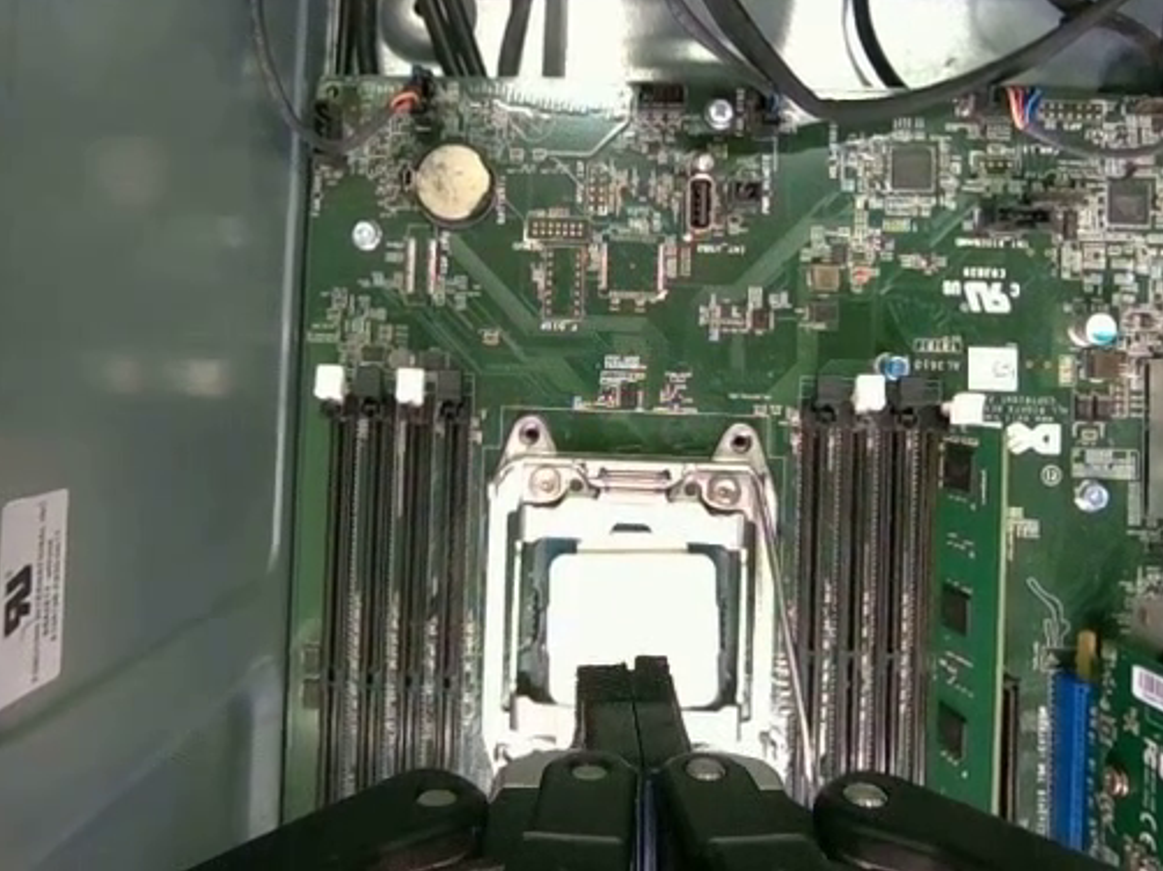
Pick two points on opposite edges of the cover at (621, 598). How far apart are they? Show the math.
Real size: about 7.7 cm
Edge pixels: (487, 596), (781, 602)
Size in pixels = sqrt((781 - 487)^2 + (602 - 596)^2) = 294 px
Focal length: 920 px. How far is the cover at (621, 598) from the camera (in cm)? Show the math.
Depth = focal length * real size / size in pixels = 920 * 7.7 / 294 = 24.1 cm
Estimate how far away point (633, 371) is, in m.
0.245
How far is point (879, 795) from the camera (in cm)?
10.5
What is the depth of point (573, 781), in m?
0.106
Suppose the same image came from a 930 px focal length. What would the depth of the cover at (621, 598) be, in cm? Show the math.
Depth = focal length * real size / size in pixels = 930 * 7.7 / 294 = 24.4 cm
